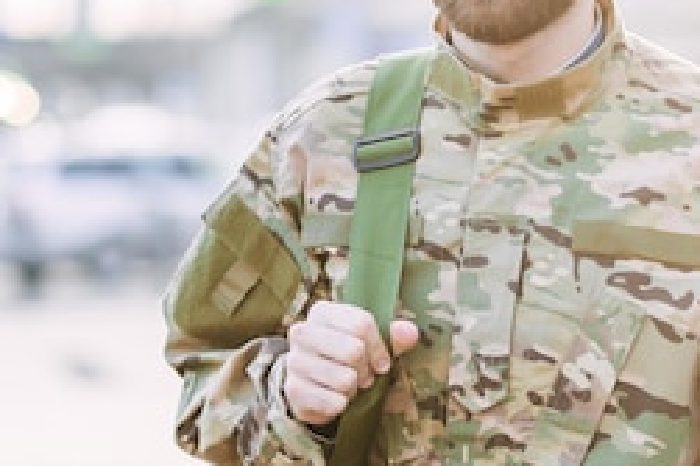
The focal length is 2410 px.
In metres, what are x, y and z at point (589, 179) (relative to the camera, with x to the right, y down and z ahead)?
(0.26, -0.06, 2.60)

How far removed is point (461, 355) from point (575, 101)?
31cm

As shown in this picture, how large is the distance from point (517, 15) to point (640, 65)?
173mm

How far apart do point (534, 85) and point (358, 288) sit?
0.29m

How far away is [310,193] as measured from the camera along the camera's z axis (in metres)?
2.72

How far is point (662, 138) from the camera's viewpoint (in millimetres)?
2627

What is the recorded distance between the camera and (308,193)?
2.72m

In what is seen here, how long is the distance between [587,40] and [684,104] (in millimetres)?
132

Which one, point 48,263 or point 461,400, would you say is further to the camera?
point 48,263

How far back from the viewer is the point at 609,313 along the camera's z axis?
8.41 ft

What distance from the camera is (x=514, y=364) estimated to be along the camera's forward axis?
2551 mm

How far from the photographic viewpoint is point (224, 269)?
277 cm

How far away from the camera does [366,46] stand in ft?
109

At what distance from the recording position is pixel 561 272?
2.59 m

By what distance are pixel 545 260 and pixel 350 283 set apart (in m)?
0.21

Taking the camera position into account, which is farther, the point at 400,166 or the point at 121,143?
the point at 121,143

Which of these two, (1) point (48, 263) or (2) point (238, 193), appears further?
(1) point (48, 263)

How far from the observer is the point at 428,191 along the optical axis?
265 cm

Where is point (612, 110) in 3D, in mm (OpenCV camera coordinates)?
(287, -134, 2643)

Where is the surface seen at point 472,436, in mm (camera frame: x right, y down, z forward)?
(130, 216, 2570)

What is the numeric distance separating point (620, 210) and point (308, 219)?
36 centimetres
